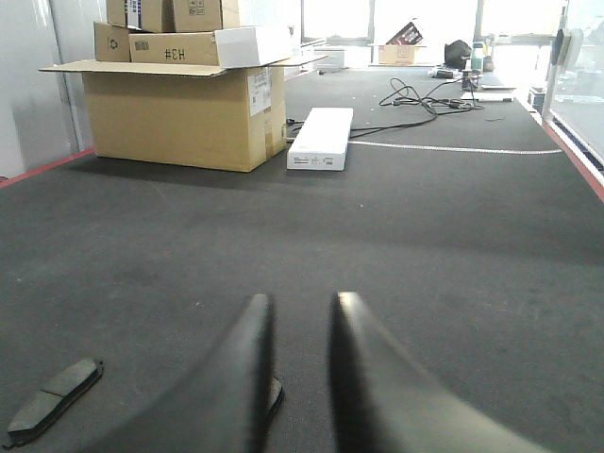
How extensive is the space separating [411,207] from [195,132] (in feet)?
1.805

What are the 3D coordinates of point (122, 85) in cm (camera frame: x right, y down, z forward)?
(-43.7, -30.8, 114.5)

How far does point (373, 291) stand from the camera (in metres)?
0.638

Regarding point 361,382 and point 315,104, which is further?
point 315,104

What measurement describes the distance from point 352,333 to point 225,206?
2.781 feet

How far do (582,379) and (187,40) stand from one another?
99.5 cm

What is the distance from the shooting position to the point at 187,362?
20.11 inches

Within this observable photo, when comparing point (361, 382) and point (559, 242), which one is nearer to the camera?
point (361, 382)

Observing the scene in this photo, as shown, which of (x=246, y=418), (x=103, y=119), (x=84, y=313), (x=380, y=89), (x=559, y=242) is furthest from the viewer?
(x=380, y=89)

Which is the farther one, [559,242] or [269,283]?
[559,242]

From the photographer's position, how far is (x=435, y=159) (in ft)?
3.979

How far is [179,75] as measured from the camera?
0.958 metres

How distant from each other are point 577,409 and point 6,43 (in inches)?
51.40

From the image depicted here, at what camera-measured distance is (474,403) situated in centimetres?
45.1

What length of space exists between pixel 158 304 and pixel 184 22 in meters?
0.812

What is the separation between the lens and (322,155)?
3.700 feet

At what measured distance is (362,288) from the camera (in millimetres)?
645

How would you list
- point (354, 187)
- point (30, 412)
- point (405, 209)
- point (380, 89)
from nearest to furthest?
point (30, 412)
point (405, 209)
point (354, 187)
point (380, 89)

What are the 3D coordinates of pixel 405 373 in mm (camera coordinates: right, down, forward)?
(19, 29, 84)

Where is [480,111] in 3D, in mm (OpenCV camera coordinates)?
(678, -375, 1766)

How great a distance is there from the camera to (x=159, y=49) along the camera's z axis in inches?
44.36

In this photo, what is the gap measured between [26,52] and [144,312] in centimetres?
91.3

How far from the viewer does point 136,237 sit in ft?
2.641
